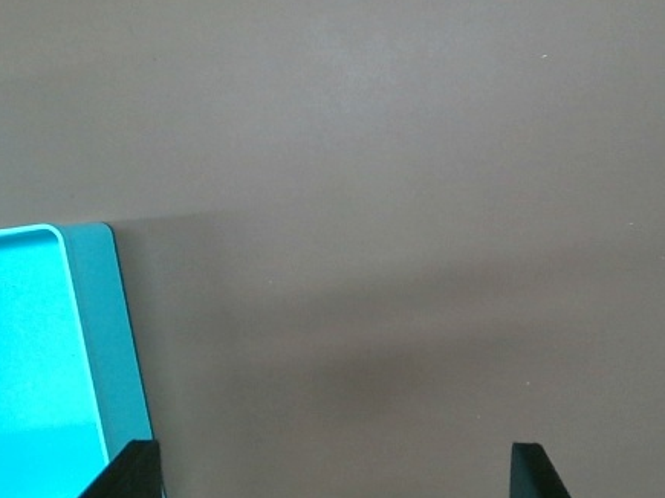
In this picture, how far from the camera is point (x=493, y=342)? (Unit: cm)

approx. 56.4cm

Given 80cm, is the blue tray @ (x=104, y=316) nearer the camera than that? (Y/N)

Y

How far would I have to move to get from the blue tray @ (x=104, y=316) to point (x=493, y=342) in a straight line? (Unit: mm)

approx. 358mm

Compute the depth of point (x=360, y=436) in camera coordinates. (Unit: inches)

approx. 23.3in

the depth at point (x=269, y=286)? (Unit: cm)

approx. 57.5cm

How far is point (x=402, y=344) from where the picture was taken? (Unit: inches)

approx. 22.6in

